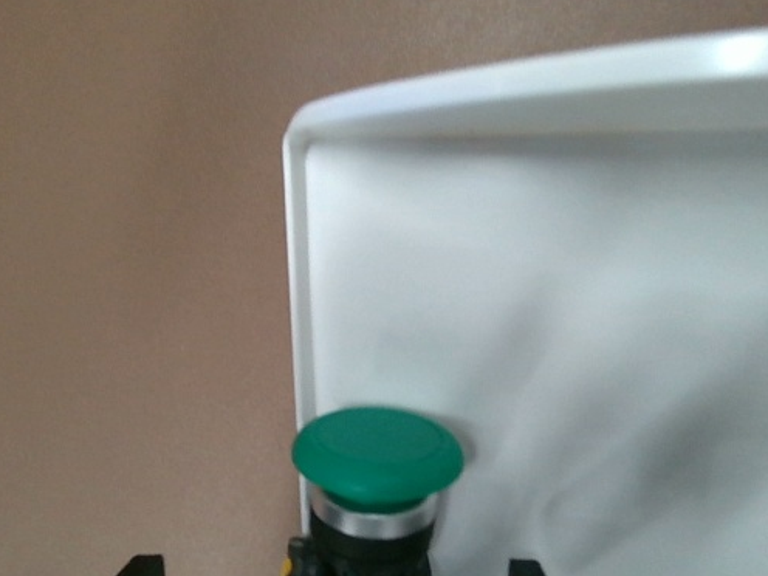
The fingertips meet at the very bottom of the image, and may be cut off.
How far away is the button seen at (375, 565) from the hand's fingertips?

1.0cm

